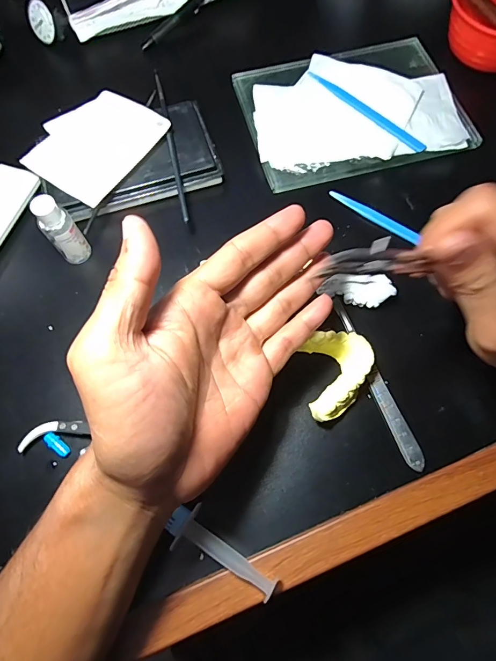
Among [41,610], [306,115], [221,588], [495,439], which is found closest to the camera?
[41,610]

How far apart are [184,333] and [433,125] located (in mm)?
325

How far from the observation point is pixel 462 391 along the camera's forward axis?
0.27m

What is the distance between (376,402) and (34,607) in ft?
0.73

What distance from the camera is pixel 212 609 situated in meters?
0.23

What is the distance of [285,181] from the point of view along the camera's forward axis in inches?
13.43

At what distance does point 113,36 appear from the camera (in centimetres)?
41.5

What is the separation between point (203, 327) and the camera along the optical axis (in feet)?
0.62

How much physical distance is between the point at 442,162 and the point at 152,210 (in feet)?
0.89

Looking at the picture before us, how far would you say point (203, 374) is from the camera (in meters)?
0.19

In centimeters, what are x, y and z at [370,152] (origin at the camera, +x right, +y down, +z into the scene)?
(11.0, -16.1, 34.4)

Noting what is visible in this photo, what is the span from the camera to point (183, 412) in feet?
0.55

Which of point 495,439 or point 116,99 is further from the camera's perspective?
point 116,99

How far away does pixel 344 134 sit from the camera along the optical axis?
35.1 cm

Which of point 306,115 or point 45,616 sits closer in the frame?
point 45,616

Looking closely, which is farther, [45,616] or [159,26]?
[159,26]

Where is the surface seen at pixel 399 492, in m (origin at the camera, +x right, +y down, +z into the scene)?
(0.099, 0.106, 0.250)

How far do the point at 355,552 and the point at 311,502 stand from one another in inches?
1.51

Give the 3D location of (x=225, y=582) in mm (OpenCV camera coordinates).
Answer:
(-14, 155, 234)

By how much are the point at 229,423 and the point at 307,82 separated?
343 mm

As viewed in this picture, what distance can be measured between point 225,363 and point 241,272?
49 mm

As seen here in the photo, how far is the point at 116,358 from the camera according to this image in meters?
0.15

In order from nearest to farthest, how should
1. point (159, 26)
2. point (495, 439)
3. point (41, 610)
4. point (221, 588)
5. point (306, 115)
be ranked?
1. point (41, 610)
2. point (221, 588)
3. point (495, 439)
4. point (306, 115)
5. point (159, 26)
